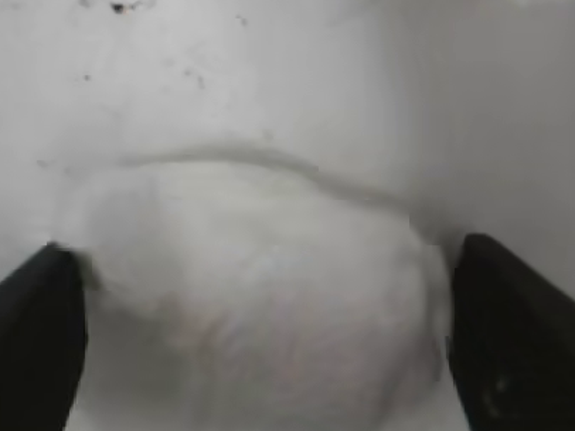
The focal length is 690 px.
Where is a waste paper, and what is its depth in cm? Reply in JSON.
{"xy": [266, 297], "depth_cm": 11.1}
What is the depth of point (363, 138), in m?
0.11
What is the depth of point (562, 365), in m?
0.08
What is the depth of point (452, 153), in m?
0.11
